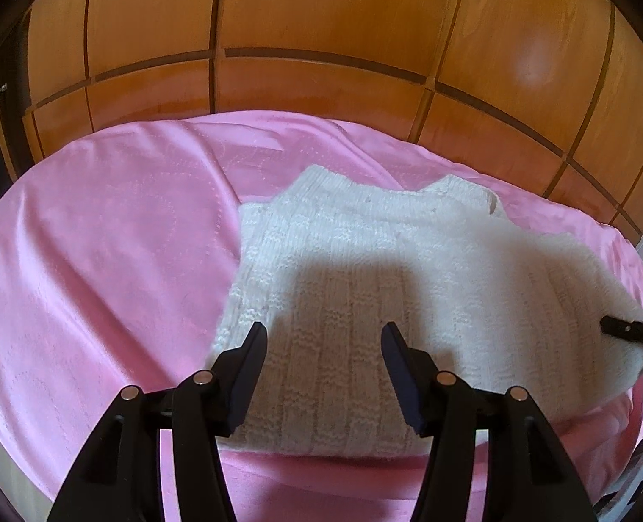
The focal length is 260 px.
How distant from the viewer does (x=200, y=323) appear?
172mm

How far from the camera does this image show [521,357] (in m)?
0.121

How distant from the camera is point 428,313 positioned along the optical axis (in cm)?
15.0

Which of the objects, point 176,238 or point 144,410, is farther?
point 176,238

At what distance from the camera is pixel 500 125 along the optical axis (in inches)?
14.59

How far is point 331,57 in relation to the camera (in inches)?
13.00

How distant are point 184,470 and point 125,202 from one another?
29.5cm

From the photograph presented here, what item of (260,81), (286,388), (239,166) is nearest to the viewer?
(286,388)

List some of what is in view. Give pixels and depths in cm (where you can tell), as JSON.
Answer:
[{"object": "panelled wooden headboard", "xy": [322, 65], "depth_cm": 34.3}, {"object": "pink sheet", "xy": [110, 256], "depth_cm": 18.8}, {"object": "small cream knitted sweater", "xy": [406, 277]}]

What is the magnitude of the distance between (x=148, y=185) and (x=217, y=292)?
0.591 ft

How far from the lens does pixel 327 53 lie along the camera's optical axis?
0.326 meters

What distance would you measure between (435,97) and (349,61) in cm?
16.1

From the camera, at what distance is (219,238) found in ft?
0.721

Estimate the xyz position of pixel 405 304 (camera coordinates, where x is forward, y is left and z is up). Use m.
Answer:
(0.155, -0.052, -0.027)

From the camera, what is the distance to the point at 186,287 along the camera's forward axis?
0.613 feet

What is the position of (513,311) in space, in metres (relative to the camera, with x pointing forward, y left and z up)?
(0.144, -0.134, -0.034)

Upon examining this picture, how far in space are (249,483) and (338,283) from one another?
0.142 meters

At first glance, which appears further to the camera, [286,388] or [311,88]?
[311,88]
